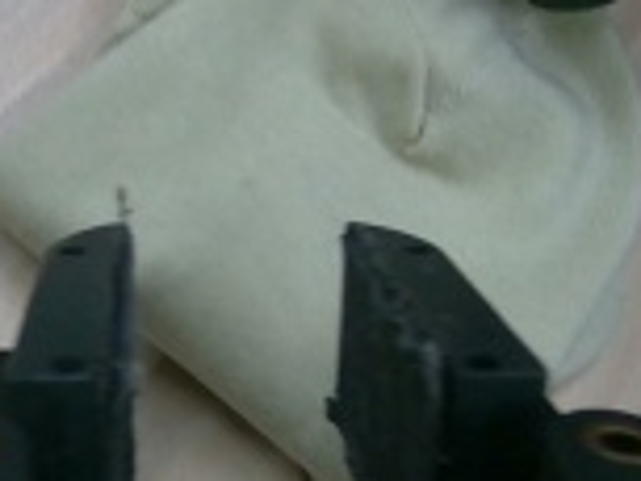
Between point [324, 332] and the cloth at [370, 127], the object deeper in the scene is the cloth at [370, 127].
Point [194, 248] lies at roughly 11.3 cm from the camera.
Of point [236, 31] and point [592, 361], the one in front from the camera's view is point [236, 31].
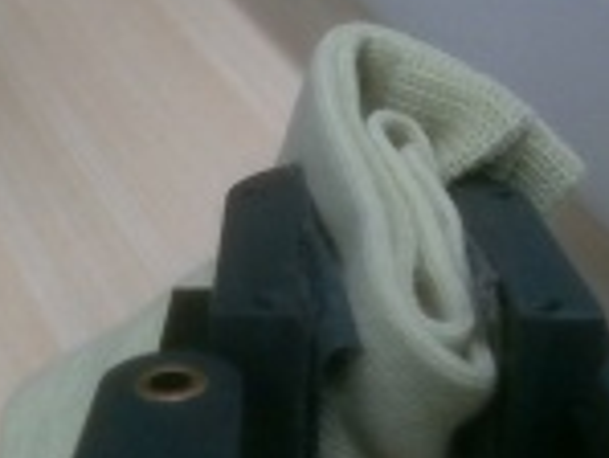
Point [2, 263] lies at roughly 23.9 cm from the camera.
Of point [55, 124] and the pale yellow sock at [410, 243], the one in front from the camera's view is the pale yellow sock at [410, 243].
